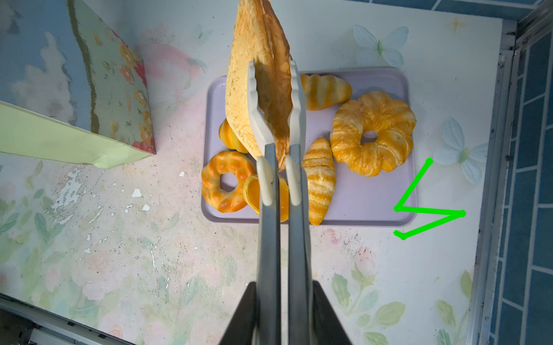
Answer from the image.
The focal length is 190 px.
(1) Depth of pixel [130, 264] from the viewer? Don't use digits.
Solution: Thirty-eight centimetres
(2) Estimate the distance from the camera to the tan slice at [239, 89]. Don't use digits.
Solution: Fifteen centimetres
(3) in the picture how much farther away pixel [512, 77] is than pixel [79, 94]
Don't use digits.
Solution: Ten centimetres
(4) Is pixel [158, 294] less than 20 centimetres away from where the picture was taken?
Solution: No
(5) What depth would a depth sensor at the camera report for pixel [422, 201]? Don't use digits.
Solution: Thirty-four centimetres
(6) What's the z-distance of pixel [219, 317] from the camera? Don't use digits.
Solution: Thirty-five centimetres
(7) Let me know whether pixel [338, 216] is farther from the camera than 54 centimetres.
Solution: No
